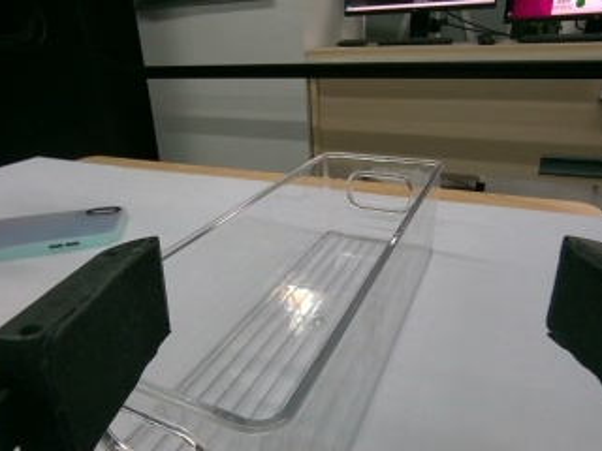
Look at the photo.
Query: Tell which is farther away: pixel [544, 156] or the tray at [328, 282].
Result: pixel [544, 156]
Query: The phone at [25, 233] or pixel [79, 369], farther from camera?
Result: the phone at [25, 233]
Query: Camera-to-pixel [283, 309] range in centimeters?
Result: approximately 26.6 centimetres
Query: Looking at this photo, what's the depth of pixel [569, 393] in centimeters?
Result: approximately 19.0 centimetres
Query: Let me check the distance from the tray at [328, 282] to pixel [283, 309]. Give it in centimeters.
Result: approximately 4.3 centimetres
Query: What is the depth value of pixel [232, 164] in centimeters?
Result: approximately 175.7 centimetres
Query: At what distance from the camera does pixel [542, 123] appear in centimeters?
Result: approximately 122.1 centimetres
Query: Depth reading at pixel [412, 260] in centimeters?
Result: approximately 23.9 centimetres
